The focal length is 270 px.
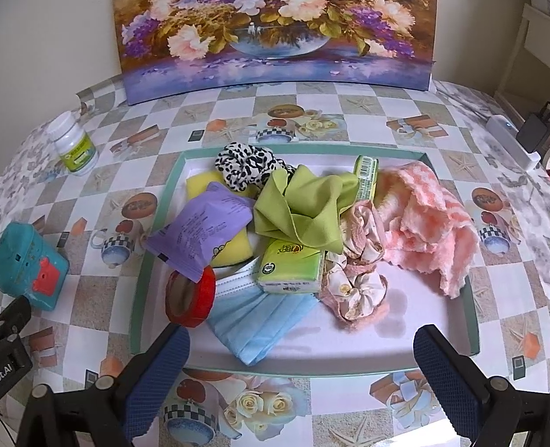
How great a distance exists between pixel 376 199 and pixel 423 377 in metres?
0.168

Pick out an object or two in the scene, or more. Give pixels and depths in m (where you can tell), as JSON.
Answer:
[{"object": "flower painting", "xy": [277, 11]}, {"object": "shallow green-rimmed tray", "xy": [398, 342], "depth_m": 0.195}]

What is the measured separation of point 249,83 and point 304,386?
46.8cm

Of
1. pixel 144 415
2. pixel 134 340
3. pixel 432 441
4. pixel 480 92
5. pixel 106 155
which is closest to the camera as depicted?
pixel 144 415

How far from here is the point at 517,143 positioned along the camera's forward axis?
0.986ft

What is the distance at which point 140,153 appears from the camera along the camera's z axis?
0.367m

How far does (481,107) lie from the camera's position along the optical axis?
0.401 m

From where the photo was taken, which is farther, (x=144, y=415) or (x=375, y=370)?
(x=375, y=370)

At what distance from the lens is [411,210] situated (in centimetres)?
20.7

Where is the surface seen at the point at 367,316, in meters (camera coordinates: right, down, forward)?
(0.073, 0.073, 0.196)

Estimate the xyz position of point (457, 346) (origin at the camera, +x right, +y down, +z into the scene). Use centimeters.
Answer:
(16.2, 10.8, 18.2)

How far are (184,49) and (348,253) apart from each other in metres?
0.451

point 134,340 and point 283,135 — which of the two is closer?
point 134,340

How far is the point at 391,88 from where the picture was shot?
1.363ft

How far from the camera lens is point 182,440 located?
0.535 ft

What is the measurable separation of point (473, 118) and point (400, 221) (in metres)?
0.360

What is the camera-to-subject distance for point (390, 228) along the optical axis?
0.215 meters

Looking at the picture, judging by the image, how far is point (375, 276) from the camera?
203 millimetres
